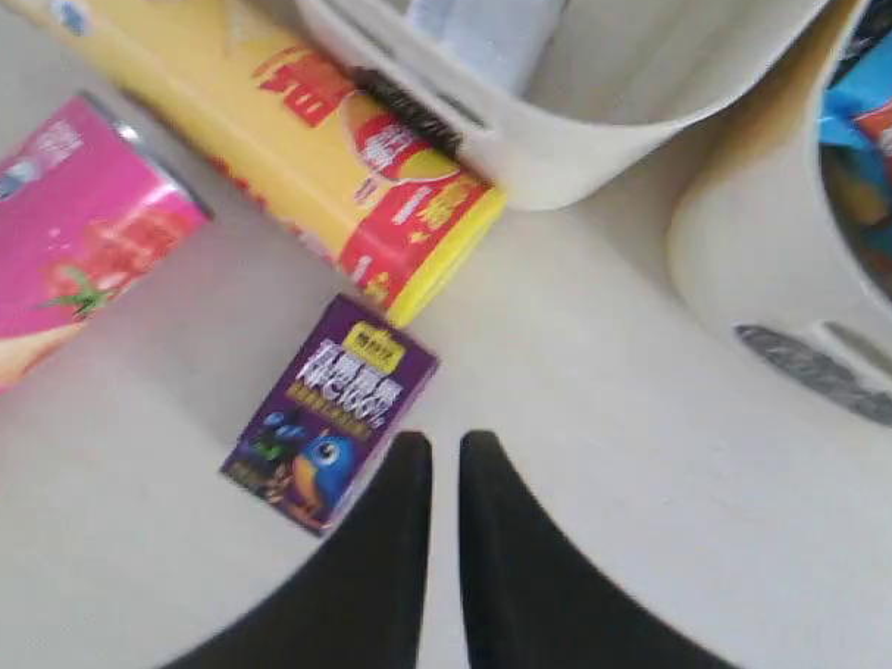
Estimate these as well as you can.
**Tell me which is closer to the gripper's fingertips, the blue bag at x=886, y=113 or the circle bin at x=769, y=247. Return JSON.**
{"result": "circle bin"}

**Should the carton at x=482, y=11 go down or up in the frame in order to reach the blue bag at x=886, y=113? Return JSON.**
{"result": "down"}

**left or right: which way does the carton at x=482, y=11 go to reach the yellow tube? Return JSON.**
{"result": "left"}

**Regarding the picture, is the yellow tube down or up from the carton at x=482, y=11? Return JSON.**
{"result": "down"}

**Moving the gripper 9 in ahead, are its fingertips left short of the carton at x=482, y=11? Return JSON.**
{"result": false}

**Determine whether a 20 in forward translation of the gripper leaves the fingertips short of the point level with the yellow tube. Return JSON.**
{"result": false}

